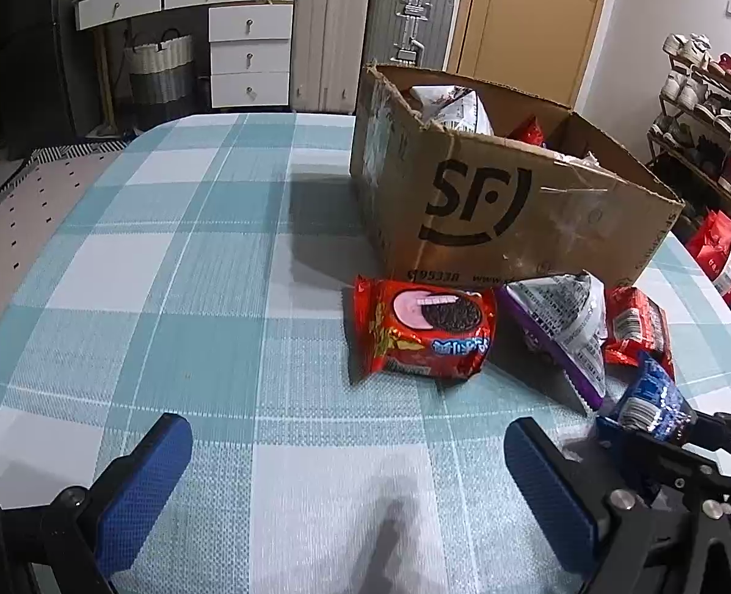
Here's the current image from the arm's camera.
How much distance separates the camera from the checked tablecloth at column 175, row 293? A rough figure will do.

about 25 cm

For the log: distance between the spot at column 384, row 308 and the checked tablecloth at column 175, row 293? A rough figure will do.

about 15 cm

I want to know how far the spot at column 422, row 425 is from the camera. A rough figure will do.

about 21 cm

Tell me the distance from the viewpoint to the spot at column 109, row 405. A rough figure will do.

about 18 cm

